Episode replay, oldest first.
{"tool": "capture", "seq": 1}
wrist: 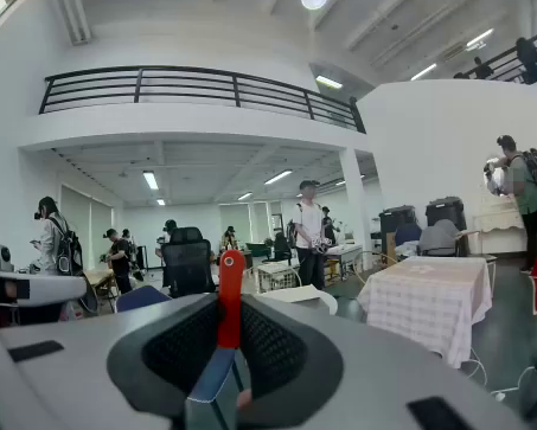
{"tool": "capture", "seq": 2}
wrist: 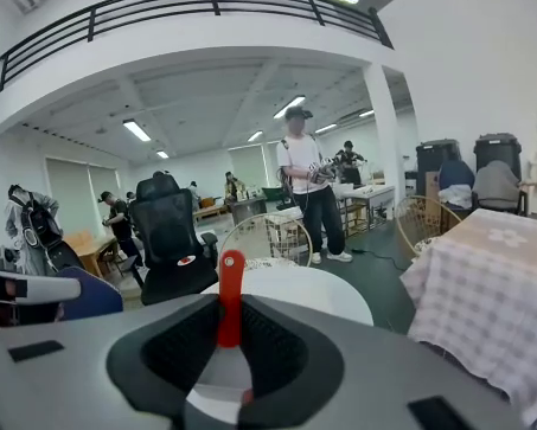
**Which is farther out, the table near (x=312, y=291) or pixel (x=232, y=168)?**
Between the table near (x=312, y=291) and pixel (x=232, y=168), the one lying at greater depth is pixel (x=232, y=168).

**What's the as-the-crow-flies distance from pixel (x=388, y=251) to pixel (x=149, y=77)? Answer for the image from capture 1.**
From pixel (x=388, y=251) to pixel (x=149, y=77) it is 15.4 feet.

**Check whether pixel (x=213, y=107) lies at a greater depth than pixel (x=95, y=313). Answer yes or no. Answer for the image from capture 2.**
Yes

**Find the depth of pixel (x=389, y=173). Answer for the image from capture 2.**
The distance from the camera to pixel (x=389, y=173) is 8.5 feet.

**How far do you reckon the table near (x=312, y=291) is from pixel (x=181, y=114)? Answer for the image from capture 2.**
The vector from the table near (x=312, y=291) to pixel (x=181, y=114) has a length of 13.2 feet.

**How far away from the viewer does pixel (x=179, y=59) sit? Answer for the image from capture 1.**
Pixel (x=179, y=59) is at a depth of 7.4 feet.

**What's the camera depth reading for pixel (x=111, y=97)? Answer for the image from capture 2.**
In camera coordinates, pixel (x=111, y=97) has a depth of 5.4 feet.

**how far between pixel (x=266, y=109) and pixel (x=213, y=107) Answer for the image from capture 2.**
A string stretched from pixel (x=266, y=109) to pixel (x=213, y=107) would measure 4.8 feet.

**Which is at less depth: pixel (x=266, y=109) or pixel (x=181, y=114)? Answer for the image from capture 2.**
The nearer to the camera, of pixel (x=266, y=109) and pixel (x=181, y=114), is pixel (x=181, y=114).

